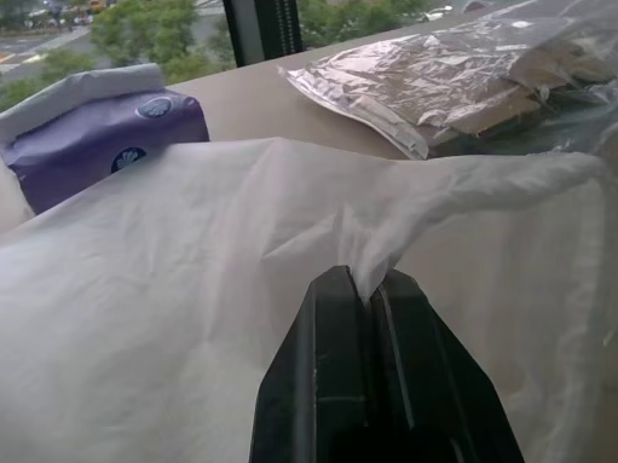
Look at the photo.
the smooth purple plastic-wrapped tissue pack seen at column 91, row 127 distance to camera = 30.1 centimetres
farther from viewpoint pixel column 295, row 357 vs pixel column 177, row 105 = pixel column 177, row 105
point-to-point distance pixel column 295, row 357–the smooth purple plastic-wrapped tissue pack seen at column 91, row 127 = 28.2 centimetres
estimated 3D distance, pixel column 177, row 105 to pixel column 421, row 300 = 28.6 centimetres
direct distance pixel column 367, row 347–pixel column 460, row 29 = 45.0 centimetres
direct distance pixel column 278, row 356–pixel column 579, row 132 = 32.3 centimetres
